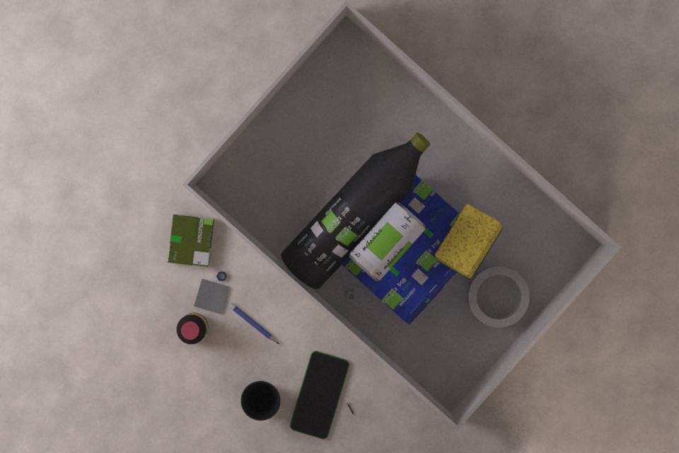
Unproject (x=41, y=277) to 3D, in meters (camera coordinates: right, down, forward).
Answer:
(-0.512, 0.087, 4.101)

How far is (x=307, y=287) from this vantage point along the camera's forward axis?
4004 millimetres

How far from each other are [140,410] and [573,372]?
0.747 m

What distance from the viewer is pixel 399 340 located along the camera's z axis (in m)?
4.100

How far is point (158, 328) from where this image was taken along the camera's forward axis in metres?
4.103

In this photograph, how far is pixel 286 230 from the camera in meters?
4.097

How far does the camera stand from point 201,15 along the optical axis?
13.429ft

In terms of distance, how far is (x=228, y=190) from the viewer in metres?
4.096

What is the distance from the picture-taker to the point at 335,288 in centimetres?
409.9

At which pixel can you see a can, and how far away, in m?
(387, 241), 3.899 m

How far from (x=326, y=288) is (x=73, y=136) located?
50.7 centimetres

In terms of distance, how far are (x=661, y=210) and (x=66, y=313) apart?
103.8cm

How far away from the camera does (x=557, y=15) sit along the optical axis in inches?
161.16

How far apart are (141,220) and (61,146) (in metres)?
0.186

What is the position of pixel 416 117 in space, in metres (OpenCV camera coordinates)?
(0.132, -0.187, 4.094)
